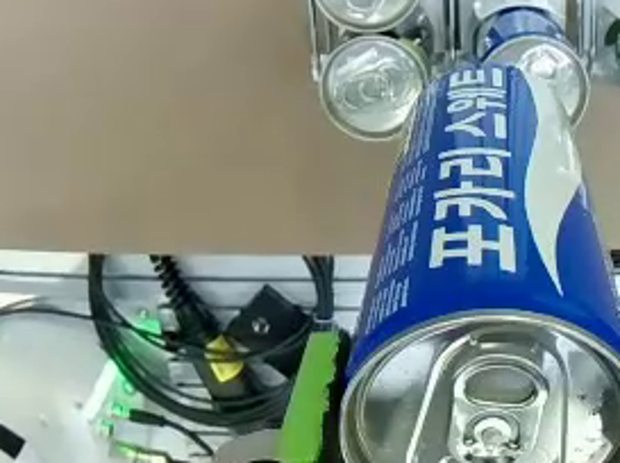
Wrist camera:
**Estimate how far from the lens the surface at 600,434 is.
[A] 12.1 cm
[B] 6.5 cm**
A

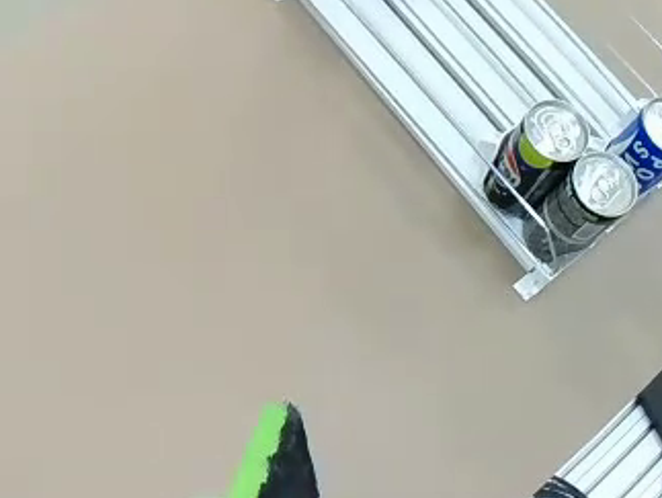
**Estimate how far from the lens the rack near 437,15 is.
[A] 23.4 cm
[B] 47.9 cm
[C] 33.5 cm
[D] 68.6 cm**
D

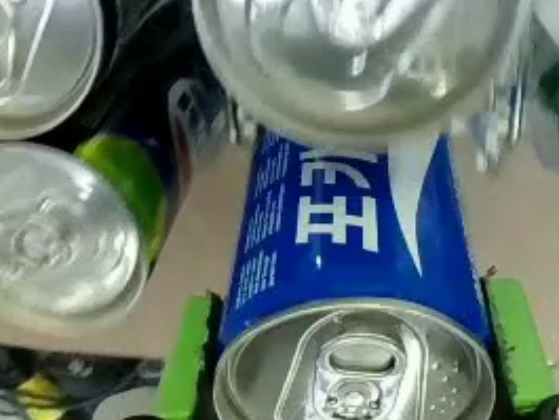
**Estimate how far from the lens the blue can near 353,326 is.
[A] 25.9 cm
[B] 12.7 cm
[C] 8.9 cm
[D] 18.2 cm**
B

